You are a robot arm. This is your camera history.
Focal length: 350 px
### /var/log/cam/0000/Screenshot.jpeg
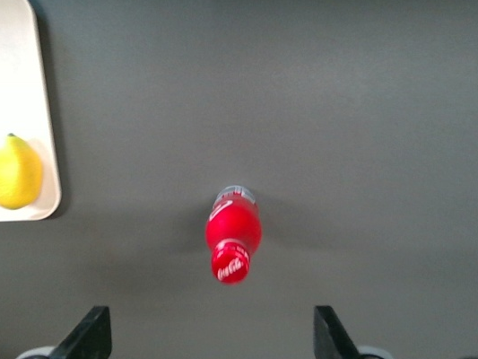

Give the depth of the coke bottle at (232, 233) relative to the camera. 26.8 centimeters
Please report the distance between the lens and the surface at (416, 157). 41.0 centimeters
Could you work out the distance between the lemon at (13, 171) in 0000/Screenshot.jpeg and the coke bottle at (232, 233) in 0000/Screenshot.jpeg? 26.9 centimeters
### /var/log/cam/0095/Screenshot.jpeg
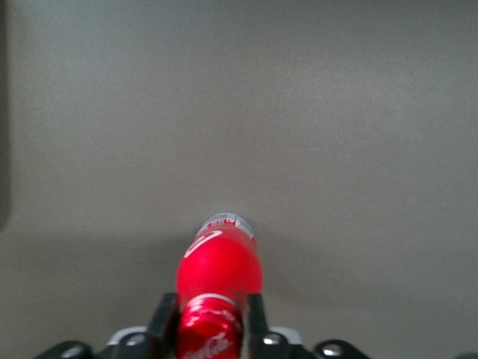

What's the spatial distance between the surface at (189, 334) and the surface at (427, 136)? 27.3 centimeters
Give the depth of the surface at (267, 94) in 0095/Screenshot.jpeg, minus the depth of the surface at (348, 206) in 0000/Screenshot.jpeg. -11.6 centimeters
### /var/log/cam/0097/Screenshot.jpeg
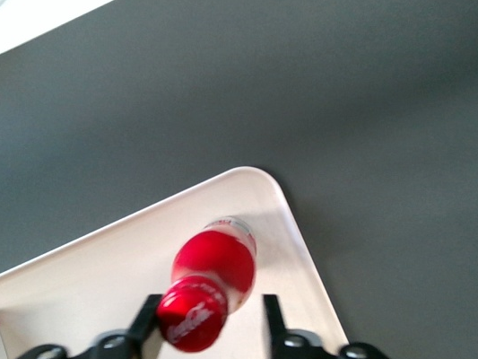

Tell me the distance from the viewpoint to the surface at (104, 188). 32.0 centimeters
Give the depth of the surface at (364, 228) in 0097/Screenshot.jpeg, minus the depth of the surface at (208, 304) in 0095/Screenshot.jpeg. 17.4 centimeters
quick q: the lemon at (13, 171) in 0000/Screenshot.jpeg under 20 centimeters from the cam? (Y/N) N
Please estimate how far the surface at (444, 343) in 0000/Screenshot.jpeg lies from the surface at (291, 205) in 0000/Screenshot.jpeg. 27.9 centimeters
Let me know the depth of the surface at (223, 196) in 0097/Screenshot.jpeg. 31.3 centimeters
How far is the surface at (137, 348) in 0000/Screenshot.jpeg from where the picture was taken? 45.0 centimeters
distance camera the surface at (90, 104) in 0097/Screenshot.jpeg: 32.2 centimeters
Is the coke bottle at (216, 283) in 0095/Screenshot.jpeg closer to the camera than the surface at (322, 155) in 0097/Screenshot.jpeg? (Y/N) Y
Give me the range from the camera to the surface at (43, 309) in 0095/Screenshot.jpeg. 31.3 centimeters
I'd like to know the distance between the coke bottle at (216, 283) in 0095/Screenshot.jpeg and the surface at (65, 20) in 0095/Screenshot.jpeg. 27.6 centimeters
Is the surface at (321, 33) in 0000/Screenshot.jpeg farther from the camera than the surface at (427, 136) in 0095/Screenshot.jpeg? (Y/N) Y
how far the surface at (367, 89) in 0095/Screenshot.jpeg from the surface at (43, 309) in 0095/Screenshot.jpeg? 35.6 centimeters
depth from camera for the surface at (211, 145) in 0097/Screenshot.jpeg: 31.5 centimeters
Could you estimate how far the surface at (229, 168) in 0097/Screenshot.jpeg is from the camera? 31.4 centimeters
